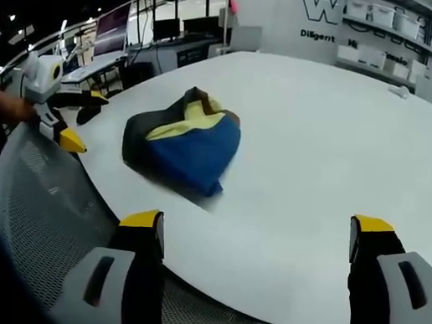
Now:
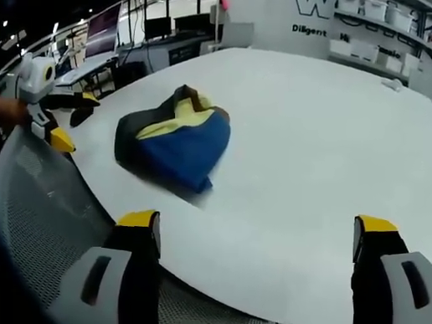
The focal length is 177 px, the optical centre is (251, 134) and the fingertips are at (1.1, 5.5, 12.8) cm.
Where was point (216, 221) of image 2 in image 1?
[224, 225]
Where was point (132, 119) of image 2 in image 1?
[141, 119]
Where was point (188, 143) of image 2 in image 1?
[197, 146]
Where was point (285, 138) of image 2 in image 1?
[295, 143]
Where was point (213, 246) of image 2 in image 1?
[220, 249]
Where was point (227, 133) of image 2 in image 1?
[237, 137]
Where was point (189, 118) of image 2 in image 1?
[199, 121]
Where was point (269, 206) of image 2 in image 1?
[277, 211]
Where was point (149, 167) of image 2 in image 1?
[157, 169]
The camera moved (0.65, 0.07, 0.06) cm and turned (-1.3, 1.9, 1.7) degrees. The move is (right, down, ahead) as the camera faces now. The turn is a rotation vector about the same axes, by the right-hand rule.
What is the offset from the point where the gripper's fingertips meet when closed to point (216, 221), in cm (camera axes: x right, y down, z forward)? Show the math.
Match in image 1: (224, 225)
Lens distortion: too large to triangulate
Depth ≈ 18.0 cm
Right of the camera ≈ -4.0 cm
Down from the camera ≈ 9.8 cm
From the fingertips = (right, down, depth) − fingertips = (-4.0, 9.8, 18.0) − (1.1, 5.5, 12.8) = (-5.1, 4.3, 5.2) cm
Would closing now pinch that exact spot? no
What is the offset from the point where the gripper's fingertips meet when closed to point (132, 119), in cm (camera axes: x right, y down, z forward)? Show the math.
Match in image 1: (141, 119)
Lens distortion: too large to triangulate
Depth ≈ 25.2 cm
Right of the camera ≈ -20.3 cm
Down from the camera ≈ -2.6 cm
From the fingertips = (right, down, depth) − fingertips = (-20.3, -2.6, 25.2) − (1.1, 5.5, 12.8) = (-21.4, -8.1, 12.4) cm
Would closing now pinch that exact spot? no
